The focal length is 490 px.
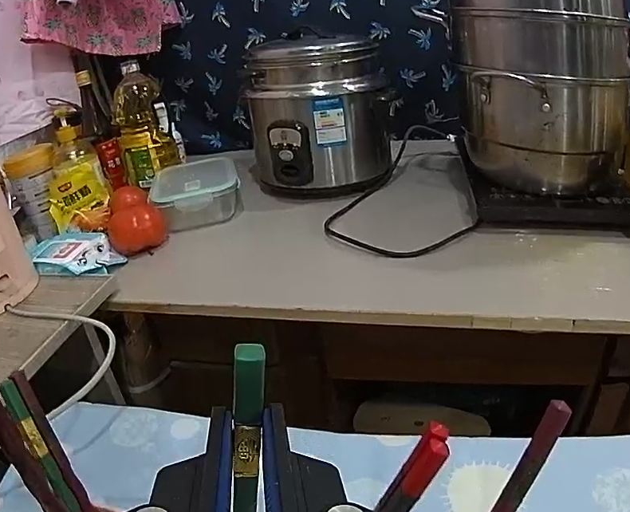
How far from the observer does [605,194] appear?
64.4cm

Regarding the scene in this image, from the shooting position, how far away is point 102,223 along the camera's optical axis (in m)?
0.766

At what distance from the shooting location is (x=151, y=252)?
727 millimetres

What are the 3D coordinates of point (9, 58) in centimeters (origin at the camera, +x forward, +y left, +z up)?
(83.7, 61.9, 43.6)

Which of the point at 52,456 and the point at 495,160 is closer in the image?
the point at 52,456

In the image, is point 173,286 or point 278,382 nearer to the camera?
point 173,286

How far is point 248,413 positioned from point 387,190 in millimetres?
759

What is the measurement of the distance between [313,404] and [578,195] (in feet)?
1.763

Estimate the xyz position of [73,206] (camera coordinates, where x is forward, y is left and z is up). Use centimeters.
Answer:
(77.9, 41.1, 9.2)

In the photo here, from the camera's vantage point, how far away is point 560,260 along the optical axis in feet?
1.926

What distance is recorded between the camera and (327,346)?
0.698m

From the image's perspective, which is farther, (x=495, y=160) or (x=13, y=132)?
(x=13, y=132)

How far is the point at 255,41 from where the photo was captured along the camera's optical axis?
1.004 metres

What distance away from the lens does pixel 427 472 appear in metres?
0.143

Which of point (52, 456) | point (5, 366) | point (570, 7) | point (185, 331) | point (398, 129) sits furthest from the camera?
point (398, 129)

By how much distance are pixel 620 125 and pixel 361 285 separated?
17.87 inches

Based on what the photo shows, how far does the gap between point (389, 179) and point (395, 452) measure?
577mm

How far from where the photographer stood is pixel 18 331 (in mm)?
517

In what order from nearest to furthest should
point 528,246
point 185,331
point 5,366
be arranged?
point 5,366
point 528,246
point 185,331

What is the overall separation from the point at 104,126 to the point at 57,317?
528 mm

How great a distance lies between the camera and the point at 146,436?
1.430 feet

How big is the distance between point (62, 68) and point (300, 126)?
59.1cm

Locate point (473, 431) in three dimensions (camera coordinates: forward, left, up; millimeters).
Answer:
(923, -329, -345)
